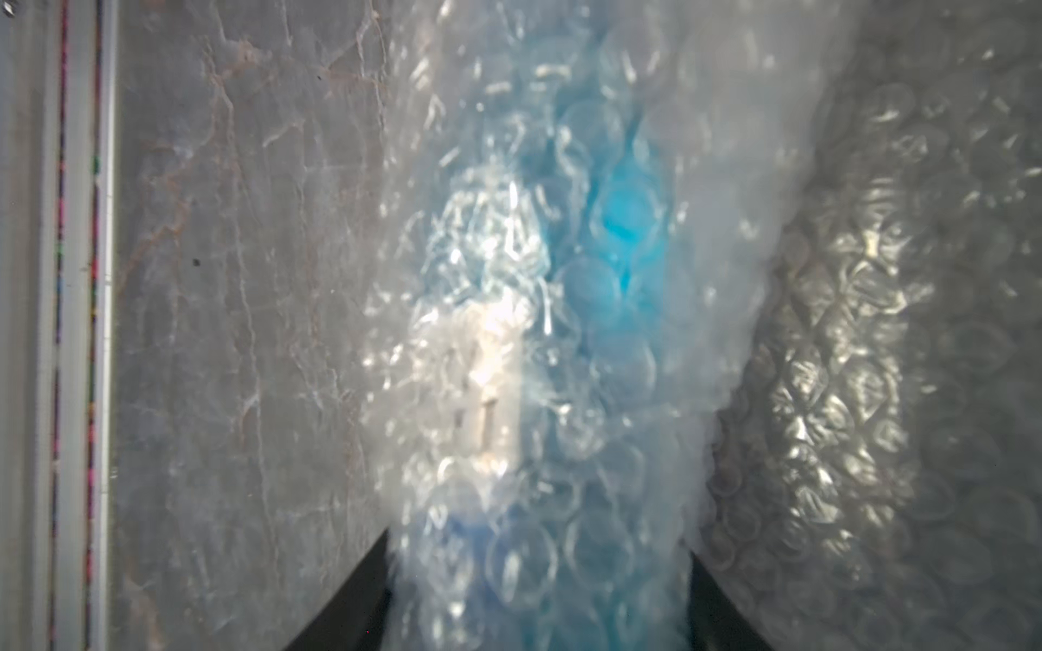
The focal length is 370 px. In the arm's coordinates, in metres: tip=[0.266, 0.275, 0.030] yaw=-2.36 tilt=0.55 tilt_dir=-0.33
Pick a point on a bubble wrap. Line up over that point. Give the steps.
Bubble wrap: at (874, 541)
Where the gripper would land: (538, 497)
Offset right in the picture ≈ 0.083 m
Offset up in the picture ≈ 0.001 m
Picture right, in the arm's axes = (cos(yaw), sin(yaw)) = (cos(-2.36), sin(-2.36)) = (-0.710, -0.704)
Picture up, in the arm's axes = (-sin(yaw), cos(yaw)) = (0.704, -0.710)
Move = offset right × picture right + offset up × picture up = 0.083 × (-0.710, -0.704) + 0.001 × (0.704, -0.710) = (-0.058, -0.059) m
Goal = tip + move = (0.266, 0.275) + (-0.058, -0.059) = (0.208, 0.216) m
Distance to move = √((-0.058)² + (-0.059)²) = 0.083 m
Lined up before moving (within 0.02 m)? 0.083 ≥ 0.02, so no
